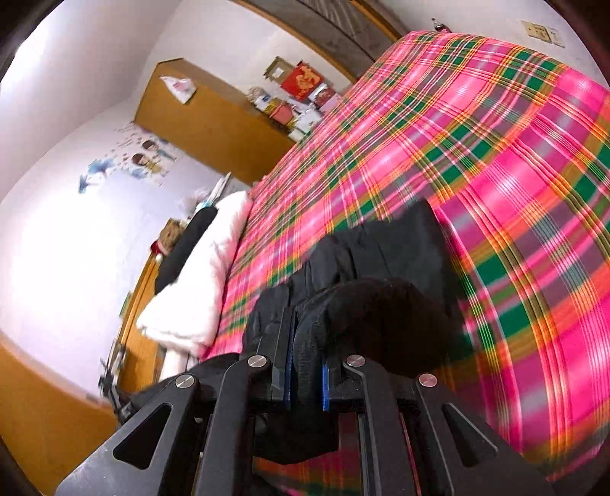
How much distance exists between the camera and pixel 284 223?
2.705 feet

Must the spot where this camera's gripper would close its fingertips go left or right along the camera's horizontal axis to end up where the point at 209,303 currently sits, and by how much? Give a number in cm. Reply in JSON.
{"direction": "left", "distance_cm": 39.8}

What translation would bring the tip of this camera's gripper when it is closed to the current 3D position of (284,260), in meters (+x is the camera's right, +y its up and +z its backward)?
(-0.056, 0.025, -0.563)

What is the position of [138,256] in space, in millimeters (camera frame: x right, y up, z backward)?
(-1253, -2, -1465)

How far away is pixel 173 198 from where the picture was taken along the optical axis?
6.337ft

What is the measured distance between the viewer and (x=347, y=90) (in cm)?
212.1

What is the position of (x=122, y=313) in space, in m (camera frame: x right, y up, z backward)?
(-1.202, -0.381, -1.183)

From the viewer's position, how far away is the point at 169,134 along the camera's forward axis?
2.07 metres

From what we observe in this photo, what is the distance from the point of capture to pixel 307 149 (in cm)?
101.8

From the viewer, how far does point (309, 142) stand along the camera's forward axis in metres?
1.04

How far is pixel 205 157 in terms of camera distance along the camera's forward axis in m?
2.34

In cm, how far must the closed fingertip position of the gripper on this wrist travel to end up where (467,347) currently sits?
22.2

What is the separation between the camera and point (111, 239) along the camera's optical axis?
134.6 cm

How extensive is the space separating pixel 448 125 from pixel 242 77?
2.66 meters

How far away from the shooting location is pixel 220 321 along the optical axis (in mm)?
916

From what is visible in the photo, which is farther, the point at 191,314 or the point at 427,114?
the point at 191,314

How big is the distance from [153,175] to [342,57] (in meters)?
2.52

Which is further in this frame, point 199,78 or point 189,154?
point 189,154

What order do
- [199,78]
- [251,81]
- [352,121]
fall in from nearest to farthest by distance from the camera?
[352,121] → [199,78] → [251,81]

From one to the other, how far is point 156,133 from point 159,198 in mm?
973

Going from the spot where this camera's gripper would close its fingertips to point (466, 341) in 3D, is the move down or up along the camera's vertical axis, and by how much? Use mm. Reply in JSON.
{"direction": "down", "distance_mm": 65}

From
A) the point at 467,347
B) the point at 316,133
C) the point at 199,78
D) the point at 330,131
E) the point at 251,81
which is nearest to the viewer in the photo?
the point at 467,347

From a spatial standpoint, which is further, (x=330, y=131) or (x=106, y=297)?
(x=106, y=297)

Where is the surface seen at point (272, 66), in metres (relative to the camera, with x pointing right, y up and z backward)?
(-0.332, 2.043, -1.904)

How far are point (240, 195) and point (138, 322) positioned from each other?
90.1 cm

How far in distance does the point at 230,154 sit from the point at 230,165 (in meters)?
0.14

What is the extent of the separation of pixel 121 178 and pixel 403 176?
2.28 m
